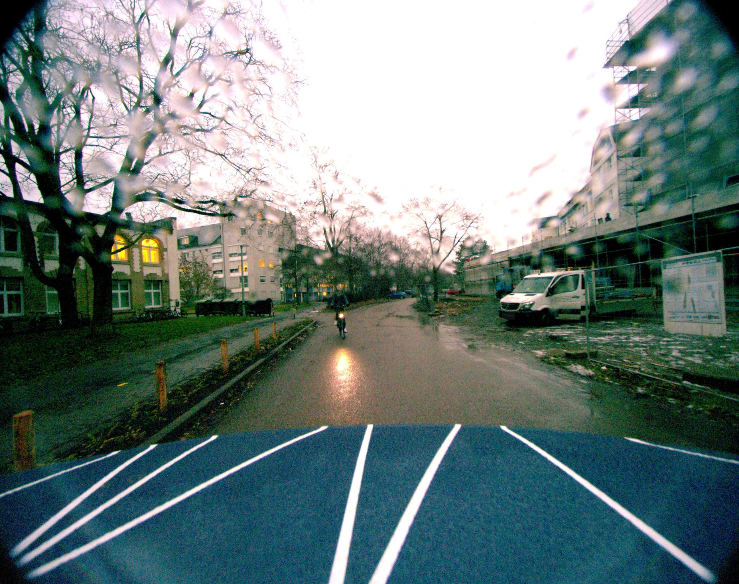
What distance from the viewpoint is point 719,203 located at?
1324cm

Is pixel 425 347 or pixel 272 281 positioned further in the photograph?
pixel 272 281

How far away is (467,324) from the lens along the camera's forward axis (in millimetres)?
12628

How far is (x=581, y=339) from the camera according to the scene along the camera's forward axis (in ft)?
27.3

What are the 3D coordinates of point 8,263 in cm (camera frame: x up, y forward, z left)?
(182, 1478, 2062)

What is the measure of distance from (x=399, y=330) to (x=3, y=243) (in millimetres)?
22819

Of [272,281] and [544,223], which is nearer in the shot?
[272,281]

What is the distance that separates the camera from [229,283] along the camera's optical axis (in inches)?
2011

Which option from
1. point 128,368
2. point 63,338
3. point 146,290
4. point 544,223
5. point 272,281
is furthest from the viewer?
point 544,223

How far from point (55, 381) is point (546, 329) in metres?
14.4

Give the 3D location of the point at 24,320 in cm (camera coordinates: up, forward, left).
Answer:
(-152, 1513, 2018)

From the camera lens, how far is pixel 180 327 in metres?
13.7

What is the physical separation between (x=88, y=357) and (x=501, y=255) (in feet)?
117

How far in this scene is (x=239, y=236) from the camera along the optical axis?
164 ft

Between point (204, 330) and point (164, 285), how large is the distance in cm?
1418

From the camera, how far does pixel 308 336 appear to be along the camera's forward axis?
10345 mm

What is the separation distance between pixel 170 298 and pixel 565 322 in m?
27.6

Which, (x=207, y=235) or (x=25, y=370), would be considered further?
(x=207, y=235)

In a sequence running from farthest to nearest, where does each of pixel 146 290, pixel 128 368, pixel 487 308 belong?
pixel 146 290
pixel 487 308
pixel 128 368

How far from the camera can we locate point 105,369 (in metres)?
5.91

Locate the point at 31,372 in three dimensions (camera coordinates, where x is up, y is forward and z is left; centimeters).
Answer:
(-174, 581, 761)

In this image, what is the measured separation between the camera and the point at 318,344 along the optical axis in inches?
347

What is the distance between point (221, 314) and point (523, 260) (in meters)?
34.1
